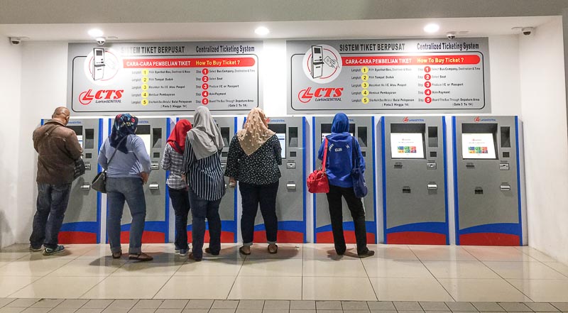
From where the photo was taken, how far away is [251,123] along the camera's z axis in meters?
3.66

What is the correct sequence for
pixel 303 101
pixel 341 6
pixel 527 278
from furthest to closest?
pixel 303 101 → pixel 341 6 → pixel 527 278

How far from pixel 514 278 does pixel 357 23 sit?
108 inches

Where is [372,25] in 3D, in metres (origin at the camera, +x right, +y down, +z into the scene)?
(0.93, -1.37, 4.07)

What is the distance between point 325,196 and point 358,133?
2.58ft

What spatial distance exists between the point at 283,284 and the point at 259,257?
0.84m

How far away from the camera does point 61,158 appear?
3869 millimetres

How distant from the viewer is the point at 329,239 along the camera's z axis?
14.3 ft

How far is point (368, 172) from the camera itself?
4301 mm

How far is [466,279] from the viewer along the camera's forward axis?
10.2 feet

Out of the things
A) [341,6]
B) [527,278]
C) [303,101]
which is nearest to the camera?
[527,278]

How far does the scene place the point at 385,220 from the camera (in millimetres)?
4309

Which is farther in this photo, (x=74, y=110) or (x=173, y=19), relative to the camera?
(x=74, y=110)

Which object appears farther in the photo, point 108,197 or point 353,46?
point 353,46

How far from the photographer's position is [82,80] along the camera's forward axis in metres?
4.57

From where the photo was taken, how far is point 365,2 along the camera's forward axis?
3.79 metres

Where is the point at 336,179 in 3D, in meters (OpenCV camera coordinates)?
(0.50, 0.22, 3.66)

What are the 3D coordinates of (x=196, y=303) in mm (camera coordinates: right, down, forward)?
(-585, 981, 2588)

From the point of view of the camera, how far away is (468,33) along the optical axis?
4340 mm

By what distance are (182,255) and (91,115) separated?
6.83 ft

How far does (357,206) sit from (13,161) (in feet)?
12.7

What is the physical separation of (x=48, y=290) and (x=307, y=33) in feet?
11.2
